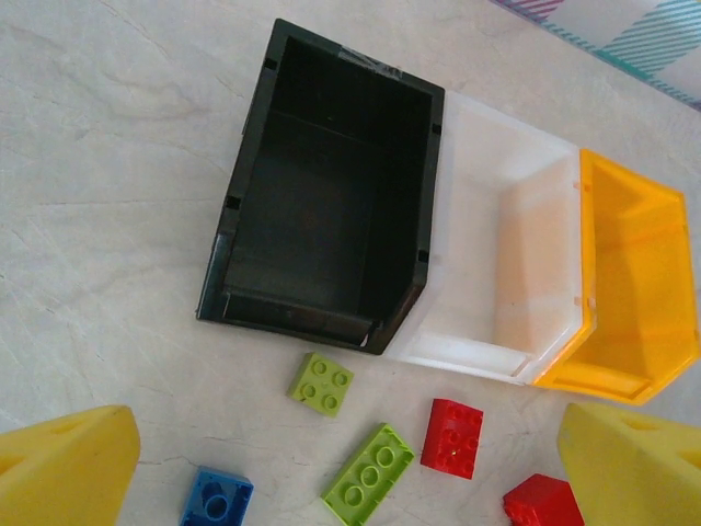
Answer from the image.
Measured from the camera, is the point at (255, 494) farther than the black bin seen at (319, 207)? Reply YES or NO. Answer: NO.
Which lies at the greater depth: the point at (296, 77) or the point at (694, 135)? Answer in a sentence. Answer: The point at (694, 135) is more distant.
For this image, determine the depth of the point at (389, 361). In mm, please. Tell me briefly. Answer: Roughly 317 millimetres from the viewpoint.
